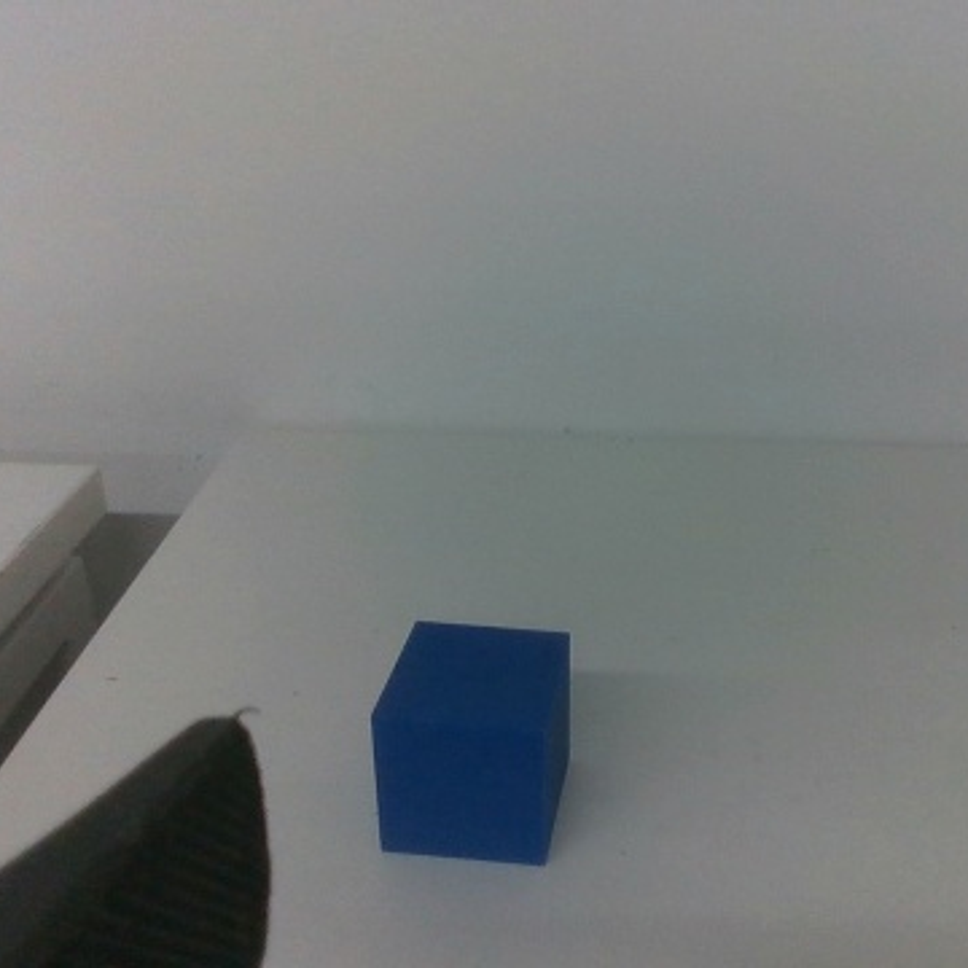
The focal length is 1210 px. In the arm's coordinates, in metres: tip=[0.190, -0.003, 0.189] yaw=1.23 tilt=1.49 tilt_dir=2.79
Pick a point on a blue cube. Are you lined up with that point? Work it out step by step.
Blue cube: pixel (471, 740)
Where the gripper would land if lowered straight down: below the image
Error right in the image ≈ -0.033 m
Error up in the image ≈ 0.182 m
Image right, in the arm's axes = (cos(yaw), sin(yaw)) = (cos(1.23), sin(1.23)) = (0.334, 0.942)
Image up, in the arm's axes = (-sin(yaw), cos(yaw)) = (-0.942, 0.334)
Move = error right * image right + error up * image up = -0.033 * (0.334, 0.942) + 0.182 * (-0.942, 0.334) = (-0.182, 0.030) m
New position = tip + move = (0.190, -0.003) + (-0.182, 0.030) = (0.008, 0.027) m
Distance to move = sqrt((-0.182)^2 + 0.030^2) = 0.184 m
Lined up (within 0.02 m)? 0.184 >= 0.02, so no
